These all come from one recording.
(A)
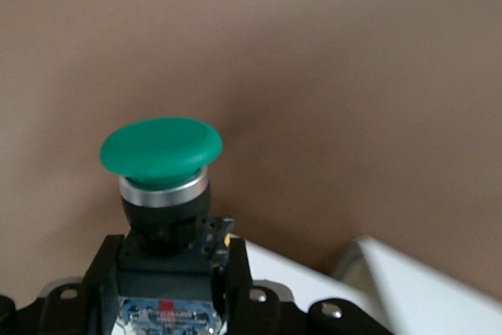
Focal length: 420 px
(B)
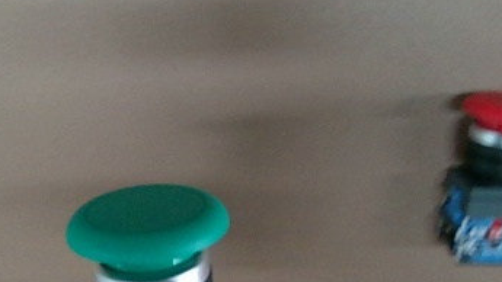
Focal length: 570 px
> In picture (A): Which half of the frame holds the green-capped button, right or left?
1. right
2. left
2. left
